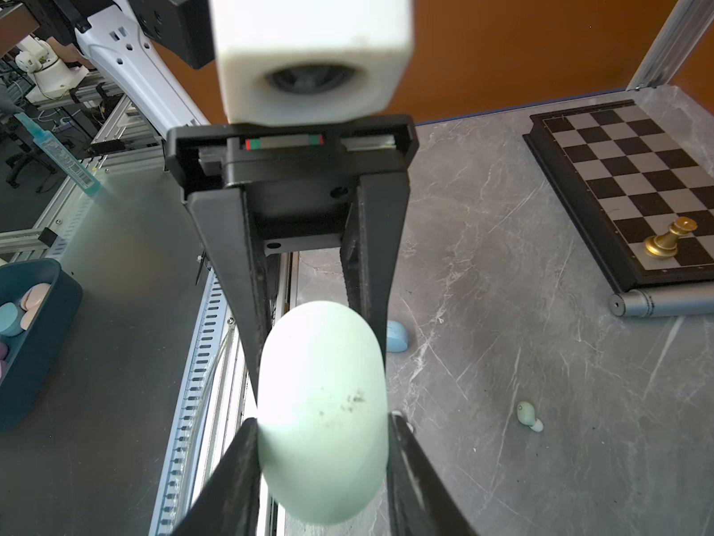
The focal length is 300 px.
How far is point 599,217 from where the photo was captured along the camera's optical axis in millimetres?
428

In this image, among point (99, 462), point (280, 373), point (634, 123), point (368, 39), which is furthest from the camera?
point (634, 123)

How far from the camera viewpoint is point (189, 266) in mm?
486

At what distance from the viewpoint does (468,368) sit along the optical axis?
376 mm

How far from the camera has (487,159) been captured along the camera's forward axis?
1.833 ft

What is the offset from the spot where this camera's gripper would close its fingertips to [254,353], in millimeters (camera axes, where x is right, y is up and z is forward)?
(-27, 18, 14)

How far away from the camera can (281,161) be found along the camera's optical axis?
4.29 inches

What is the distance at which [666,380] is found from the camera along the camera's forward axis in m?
0.359

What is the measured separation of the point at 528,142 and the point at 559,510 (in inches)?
19.87

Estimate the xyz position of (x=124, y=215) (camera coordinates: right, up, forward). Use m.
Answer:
(-0.481, 0.102, 0.568)

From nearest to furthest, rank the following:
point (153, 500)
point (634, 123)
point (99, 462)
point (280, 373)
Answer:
point (280, 373)
point (153, 500)
point (99, 462)
point (634, 123)

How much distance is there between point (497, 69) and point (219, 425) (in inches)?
29.56

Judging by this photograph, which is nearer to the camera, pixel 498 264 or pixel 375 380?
pixel 375 380

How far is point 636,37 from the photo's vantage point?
60.9cm

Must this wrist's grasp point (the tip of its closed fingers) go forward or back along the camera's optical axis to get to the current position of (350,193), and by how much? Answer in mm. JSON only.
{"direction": "forward", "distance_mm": 31}

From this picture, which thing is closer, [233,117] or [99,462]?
[233,117]

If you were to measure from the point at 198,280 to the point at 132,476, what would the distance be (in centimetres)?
25.1

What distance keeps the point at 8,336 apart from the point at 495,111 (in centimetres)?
99.0

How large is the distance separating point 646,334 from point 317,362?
17.79 inches

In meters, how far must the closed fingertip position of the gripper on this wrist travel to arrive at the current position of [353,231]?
0.073

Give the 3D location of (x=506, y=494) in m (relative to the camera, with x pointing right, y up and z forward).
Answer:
(0.142, -0.204, 0.314)

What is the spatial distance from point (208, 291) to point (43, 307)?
0.227 m

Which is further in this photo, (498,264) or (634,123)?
(634,123)

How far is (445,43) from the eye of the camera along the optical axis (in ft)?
1.858

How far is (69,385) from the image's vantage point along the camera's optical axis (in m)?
0.393

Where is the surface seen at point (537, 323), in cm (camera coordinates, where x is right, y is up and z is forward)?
(21.9, -6.3, 39.9)

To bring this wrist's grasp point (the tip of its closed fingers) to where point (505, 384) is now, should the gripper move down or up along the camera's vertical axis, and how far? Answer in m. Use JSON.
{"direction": "down", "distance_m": 0.075}
